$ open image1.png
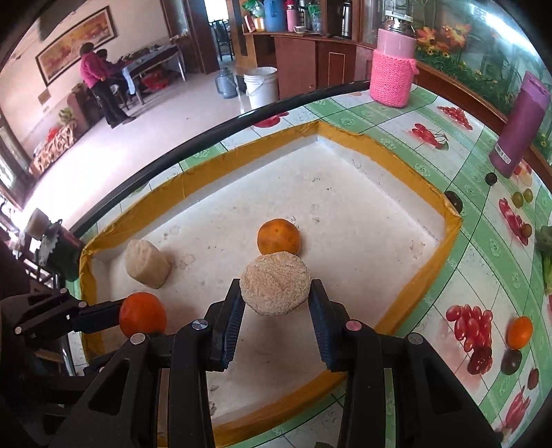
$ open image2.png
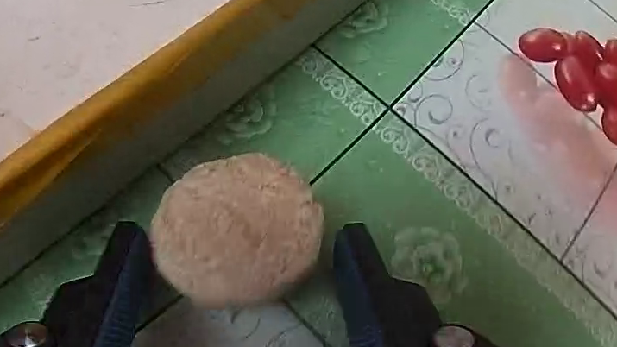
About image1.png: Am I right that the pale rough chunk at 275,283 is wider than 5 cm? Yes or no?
no

